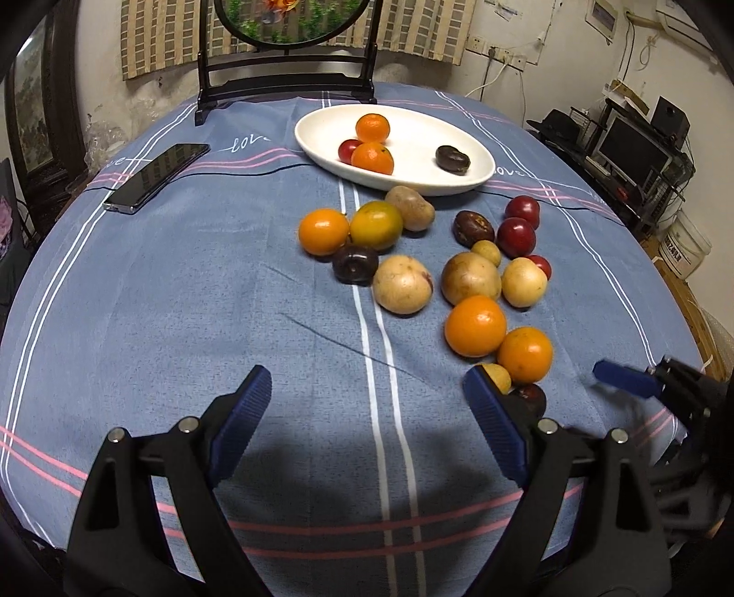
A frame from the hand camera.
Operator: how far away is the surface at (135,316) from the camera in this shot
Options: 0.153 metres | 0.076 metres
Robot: 0.153 metres
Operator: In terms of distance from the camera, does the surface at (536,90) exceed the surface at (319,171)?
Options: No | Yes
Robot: Yes
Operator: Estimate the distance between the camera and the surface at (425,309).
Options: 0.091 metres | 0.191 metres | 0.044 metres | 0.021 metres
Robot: 0.191 metres
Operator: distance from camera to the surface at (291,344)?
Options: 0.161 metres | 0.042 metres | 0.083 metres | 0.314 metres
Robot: 0.161 metres
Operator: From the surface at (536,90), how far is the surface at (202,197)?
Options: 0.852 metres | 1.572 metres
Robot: 1.572 metres
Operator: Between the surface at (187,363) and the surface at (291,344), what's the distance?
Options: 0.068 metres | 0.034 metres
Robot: 0.068 metres
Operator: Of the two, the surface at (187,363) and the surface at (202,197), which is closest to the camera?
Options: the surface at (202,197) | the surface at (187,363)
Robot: the surface at (187,363)
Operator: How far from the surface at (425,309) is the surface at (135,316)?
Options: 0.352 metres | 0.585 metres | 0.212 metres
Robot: 0.212 metres
